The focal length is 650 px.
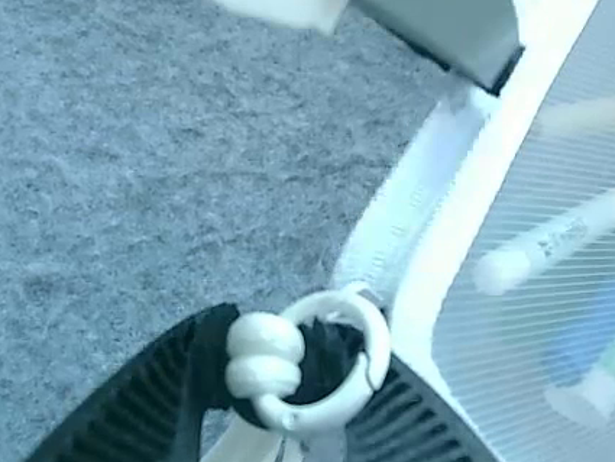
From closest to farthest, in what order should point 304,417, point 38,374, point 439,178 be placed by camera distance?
point 304,417 < point 439,178 < point 38,374

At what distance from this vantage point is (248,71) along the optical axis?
264mm

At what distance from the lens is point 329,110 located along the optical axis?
0.256 metres

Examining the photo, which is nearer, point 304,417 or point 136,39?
point 304,417

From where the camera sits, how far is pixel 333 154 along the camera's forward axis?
0.807 ft

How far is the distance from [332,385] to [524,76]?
0.078 metres

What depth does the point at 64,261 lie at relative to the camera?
222mm

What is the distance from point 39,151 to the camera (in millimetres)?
242

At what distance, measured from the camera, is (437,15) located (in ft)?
0.342

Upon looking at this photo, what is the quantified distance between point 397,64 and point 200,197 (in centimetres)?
10.1

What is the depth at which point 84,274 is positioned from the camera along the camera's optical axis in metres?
0.220

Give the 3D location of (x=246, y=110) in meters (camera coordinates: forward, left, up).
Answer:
(0.254, 0.024, 0.047)

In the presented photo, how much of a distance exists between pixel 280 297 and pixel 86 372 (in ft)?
0.213

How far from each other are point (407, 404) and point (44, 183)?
180 millimetres

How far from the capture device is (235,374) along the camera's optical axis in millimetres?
108

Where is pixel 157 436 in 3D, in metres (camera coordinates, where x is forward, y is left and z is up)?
(0.094, 0.021, -0.029)

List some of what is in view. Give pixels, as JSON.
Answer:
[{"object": "upright pouch", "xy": [598, 89]}]

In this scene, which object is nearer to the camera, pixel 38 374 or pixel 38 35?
pixel 38 374
